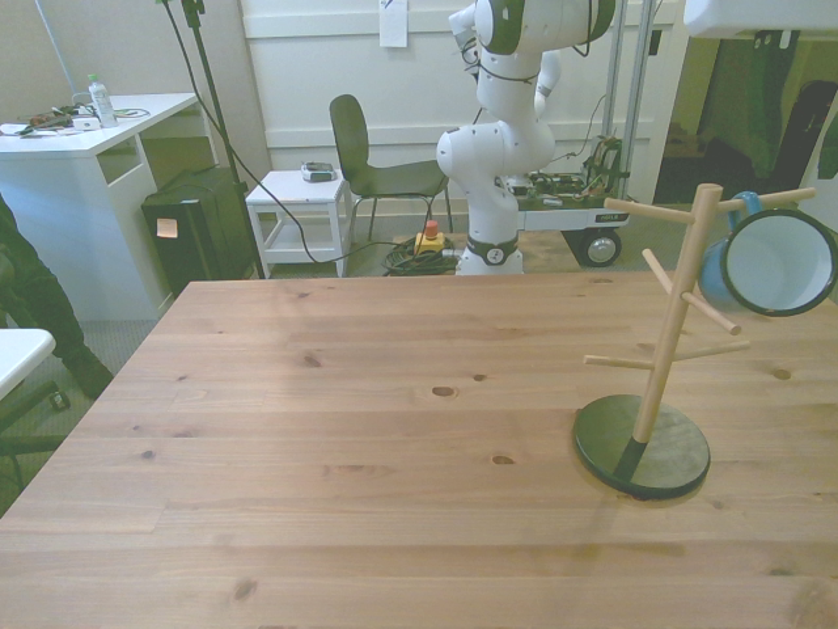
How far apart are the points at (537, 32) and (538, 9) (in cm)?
2.9
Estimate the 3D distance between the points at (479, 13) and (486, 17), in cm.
1.7
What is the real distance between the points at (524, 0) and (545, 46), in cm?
8.3
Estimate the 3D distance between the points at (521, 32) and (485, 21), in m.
0.056
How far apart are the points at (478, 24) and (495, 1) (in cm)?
4.6
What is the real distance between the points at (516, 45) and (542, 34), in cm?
4.0
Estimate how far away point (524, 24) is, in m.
0.738
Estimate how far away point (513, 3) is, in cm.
71.8
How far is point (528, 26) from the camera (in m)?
0.743
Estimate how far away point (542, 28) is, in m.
0.748
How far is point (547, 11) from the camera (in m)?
0.734
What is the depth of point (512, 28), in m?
0.738
